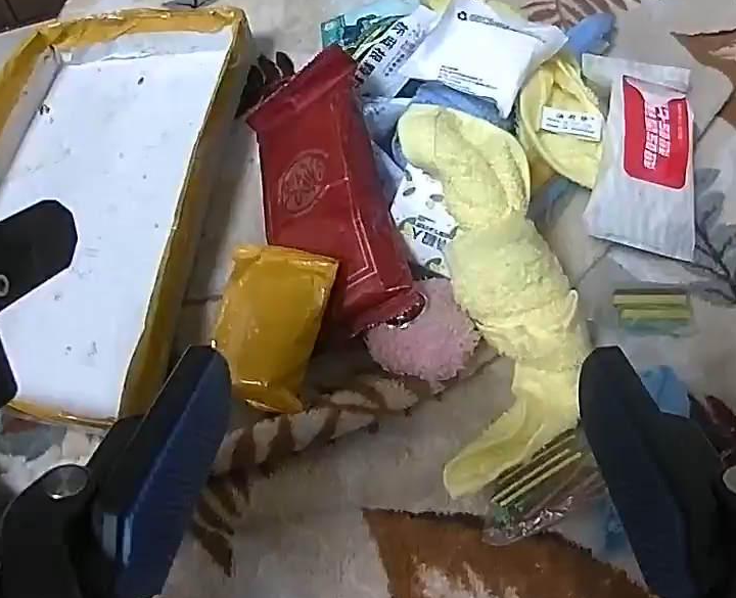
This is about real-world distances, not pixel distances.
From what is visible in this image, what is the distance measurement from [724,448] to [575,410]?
8.0 cm

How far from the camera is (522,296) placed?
264 mm

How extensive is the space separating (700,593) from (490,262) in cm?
20.1

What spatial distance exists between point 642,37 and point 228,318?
0.34 meters

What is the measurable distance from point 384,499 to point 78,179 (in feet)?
0.94

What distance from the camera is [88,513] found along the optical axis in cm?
8.2

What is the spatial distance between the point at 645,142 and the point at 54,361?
344 millimetres

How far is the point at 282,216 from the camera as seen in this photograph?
32.5 cm

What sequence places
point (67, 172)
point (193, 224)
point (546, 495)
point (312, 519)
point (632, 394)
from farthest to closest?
point (67, 172) → point (193, 224) → point (312, 519) → point (546, 495) → point (632, 394)

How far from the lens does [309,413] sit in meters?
0.27

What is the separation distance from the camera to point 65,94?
16.99 inches

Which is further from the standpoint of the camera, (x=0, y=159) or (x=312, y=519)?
(x=0, y=159)

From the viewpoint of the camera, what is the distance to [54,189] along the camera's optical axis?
38.9 centimetres

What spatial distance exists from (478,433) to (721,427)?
0.12m

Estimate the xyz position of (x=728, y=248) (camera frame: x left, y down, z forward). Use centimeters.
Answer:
(-19.7, -2.1, 30.6)

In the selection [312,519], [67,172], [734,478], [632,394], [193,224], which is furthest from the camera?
[67,172]

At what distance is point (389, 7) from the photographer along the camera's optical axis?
39.4cm

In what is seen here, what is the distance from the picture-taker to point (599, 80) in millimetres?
323

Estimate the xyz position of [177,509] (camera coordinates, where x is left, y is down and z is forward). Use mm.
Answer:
(30, 35, 95)

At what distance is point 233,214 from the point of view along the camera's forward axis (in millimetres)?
362

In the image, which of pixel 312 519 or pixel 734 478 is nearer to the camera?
pixel 734 478

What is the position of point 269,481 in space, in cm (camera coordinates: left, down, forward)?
(4.4, 8.3, 27.4)
